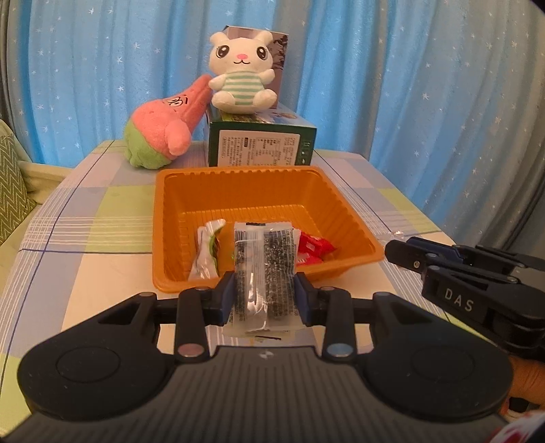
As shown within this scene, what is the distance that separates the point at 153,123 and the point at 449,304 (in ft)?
1.702

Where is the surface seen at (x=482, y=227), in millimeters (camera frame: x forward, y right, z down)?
(841, 982, 52)

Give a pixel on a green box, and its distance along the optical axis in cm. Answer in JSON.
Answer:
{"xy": [258, 145], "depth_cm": 45.4}

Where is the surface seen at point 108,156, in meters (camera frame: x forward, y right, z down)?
(0.520, -0.380, -0.144)

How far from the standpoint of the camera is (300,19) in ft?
1.719

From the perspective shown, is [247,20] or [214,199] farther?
[247,20]

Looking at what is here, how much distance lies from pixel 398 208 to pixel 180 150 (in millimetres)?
474

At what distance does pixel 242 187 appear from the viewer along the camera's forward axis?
40.1cm

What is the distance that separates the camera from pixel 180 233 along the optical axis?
354 millimetres

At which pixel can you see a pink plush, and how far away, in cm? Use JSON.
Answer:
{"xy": [163, 129], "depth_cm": 44.5}

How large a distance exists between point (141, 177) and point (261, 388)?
496 millimetres

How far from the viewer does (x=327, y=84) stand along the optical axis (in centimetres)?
73.4

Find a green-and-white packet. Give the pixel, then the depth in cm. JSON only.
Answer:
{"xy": [204, 252], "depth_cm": 30.2}

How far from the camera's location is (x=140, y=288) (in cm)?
27.1

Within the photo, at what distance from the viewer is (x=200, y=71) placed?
0.696 metres

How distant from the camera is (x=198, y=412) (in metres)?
0.039

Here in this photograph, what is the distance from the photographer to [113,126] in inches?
30.85

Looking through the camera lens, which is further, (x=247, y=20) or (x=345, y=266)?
(x=247, y=20)

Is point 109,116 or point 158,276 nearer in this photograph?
point 158,276

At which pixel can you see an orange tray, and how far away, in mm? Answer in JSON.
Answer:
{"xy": [340, 201], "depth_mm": 370}

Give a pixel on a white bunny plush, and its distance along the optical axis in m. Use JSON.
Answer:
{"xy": [240, 71], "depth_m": 0.404}

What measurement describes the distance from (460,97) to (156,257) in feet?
3.360
